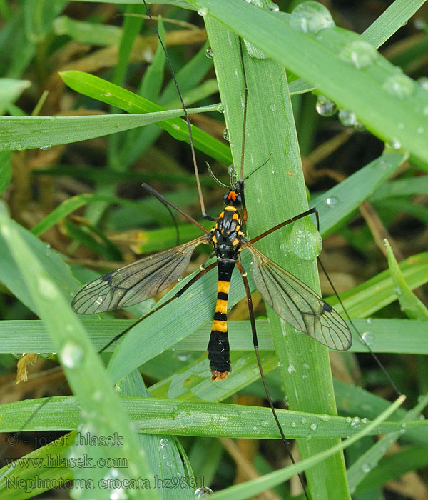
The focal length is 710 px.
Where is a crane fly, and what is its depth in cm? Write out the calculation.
Position in the image: (226, 261)
Edge pixels: (89, 283), (339, 315)
Size in the image = √((339 - 89)² + (315 - 283)²) = 252 px
Real size ≈ 2.2 cm
Depth = focal length · real size / size in the image = 710 · 2.2 / 252 = 6.2 cm
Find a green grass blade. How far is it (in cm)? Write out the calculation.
Position in the image: (146, 106)
Edge pixels: (62, 72), (229, 153)
Size in the image = √((229 - 62)² + (153 - 72)²) = 186 px
Real size ≈ 1.6 cm
Depth = focal length · real size / size in the image = 710 · 1.6 / 186 = 6.1 cm
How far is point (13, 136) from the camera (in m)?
0.058
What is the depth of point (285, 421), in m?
0.058
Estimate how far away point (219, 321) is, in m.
0.060
